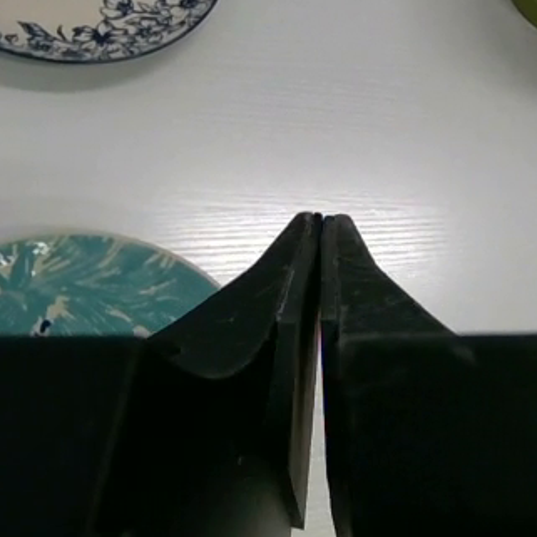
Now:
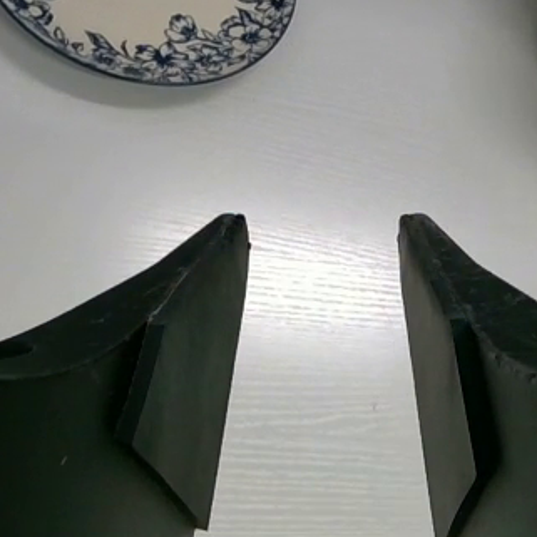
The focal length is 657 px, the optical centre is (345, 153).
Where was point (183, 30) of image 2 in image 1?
[118, 6]
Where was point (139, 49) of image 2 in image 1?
[76, 31]
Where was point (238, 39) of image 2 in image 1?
[176, 6]
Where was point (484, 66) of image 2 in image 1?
out of view
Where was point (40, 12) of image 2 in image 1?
out of view
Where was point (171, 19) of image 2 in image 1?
out of view
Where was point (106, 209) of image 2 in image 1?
[68, 195]
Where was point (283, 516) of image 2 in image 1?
hidden
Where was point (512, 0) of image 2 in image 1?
out of view
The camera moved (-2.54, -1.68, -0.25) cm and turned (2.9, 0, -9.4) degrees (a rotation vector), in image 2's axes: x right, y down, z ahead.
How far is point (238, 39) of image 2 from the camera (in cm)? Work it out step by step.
In image 1: (176, 6)
Lens distortion: small
With the camera's turn undone = (176, 6) rotated by (-2.9, 0, 9.4) degrees = (201, 15)
Shift in x = 201 - 238 = -37 px
Pixels from centre = 201 - 345 = -144 px
Depth = (focal length · move right - pixels from centre · move ahead) / shift = (657 · (-2.54) - (-144) · (-0.25)) / (-37) = (-1668.78 - 36) / (-37) = -1704.78 / (-37) = 46.1 cm
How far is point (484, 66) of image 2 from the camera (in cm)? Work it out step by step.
In image 1: out of view, so can't triangulate
Depth ≈ 57.1 cm
